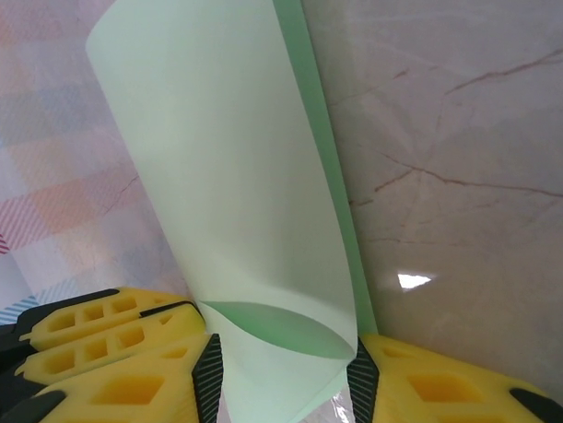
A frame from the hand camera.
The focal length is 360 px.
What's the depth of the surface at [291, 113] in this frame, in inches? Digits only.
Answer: 3.1
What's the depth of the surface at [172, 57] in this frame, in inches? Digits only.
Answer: 3.8
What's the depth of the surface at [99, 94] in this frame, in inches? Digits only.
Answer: 5.8
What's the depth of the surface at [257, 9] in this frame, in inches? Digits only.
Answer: 2.9
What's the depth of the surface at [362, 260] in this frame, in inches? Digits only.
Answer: 3.4
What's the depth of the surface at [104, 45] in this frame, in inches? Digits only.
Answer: 4.7
